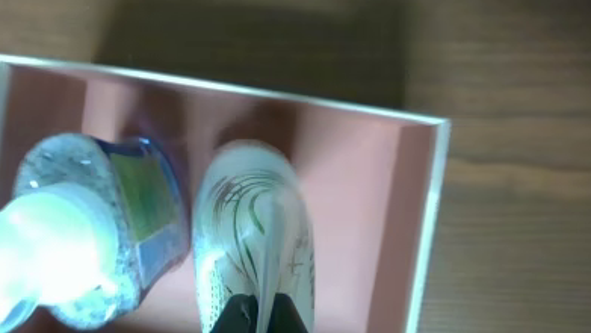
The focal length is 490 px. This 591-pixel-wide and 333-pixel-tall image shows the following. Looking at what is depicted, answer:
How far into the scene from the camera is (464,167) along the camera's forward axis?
284mm

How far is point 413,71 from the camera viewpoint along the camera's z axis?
0.922 ft

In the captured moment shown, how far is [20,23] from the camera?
0.284m

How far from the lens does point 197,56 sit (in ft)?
0.929

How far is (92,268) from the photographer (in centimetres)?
17.1

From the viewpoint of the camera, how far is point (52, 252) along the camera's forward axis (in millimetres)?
156

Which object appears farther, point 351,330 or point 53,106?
point 351,330

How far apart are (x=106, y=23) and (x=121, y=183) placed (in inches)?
5.30

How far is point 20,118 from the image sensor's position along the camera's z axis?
0.219 meters

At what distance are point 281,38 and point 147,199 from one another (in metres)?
0.125

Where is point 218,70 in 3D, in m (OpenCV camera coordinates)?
(-0.045, -0.056, 0.283)

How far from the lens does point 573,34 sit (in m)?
0.278

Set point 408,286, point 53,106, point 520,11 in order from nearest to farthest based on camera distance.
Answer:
point 408,286
point 53,106
point 520,11

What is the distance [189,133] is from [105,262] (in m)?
0.121

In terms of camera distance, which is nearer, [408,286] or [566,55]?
[408,286]

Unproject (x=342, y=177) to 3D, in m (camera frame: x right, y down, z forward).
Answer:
(0.026, 0.006, 0.284)

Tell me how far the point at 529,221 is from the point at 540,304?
48 millimetres

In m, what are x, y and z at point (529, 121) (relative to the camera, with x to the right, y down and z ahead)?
(0.129, -0.025, 0.281)

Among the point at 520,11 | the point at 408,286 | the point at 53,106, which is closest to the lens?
the point at 408,286

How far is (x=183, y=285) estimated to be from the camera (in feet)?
0.951

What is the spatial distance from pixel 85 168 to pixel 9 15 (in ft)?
0.532

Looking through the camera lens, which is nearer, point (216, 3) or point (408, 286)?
point (408, 286)

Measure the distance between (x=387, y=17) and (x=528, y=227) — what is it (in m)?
0.142
